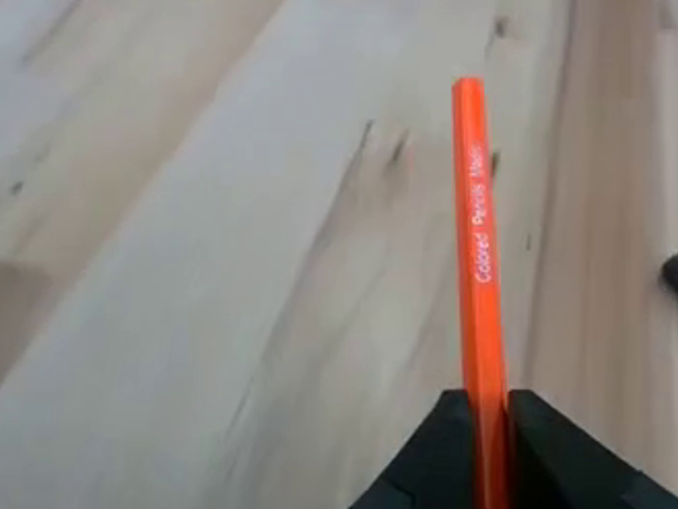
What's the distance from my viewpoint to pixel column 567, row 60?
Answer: approximately 22.8 centimeters
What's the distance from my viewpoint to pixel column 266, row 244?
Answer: approximately 16.2 centimeters
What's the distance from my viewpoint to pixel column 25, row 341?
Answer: approximately 14.1 centimeters
